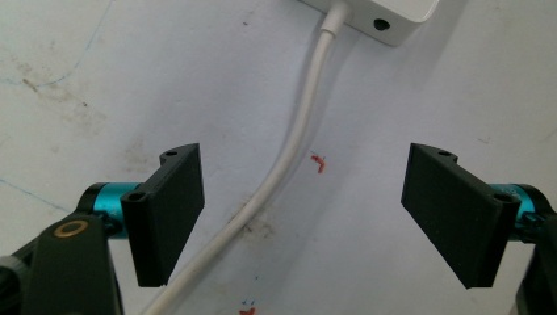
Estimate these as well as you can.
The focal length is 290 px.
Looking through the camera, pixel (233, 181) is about 16.8 cm away.
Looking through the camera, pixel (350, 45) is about 17.0 cm away.
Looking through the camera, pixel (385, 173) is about 17.1 cm away.
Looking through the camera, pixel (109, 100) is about 16.6 cm away.
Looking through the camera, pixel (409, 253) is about 17.1 cm away.
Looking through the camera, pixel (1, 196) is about 16.3 cm away.
